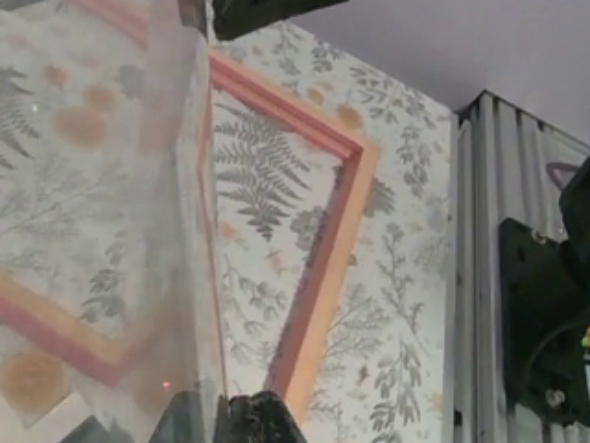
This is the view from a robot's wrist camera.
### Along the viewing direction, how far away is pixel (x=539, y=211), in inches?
Approximately 32.0in

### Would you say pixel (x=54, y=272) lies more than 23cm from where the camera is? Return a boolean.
True

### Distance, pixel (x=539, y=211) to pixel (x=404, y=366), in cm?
Approximately 29.3cm

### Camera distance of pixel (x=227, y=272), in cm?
Approximately 56.7cm

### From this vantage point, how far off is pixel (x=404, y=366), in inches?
Approximately 23.5in

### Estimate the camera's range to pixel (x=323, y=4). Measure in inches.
Approximately 12.1in

